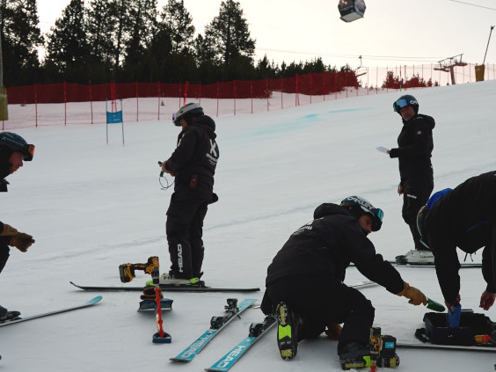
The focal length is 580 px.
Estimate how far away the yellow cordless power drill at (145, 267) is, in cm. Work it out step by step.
Endpoints: (118, 272), (159, 265)
Real size ≈ 38.6 cm
Apparent size = √((159 − 118)² + (272 − 265)²) = 42 px
Distance from the camera = focal length × real size / apparent size = 580 × 38.6 / 42 = 533.0 cm
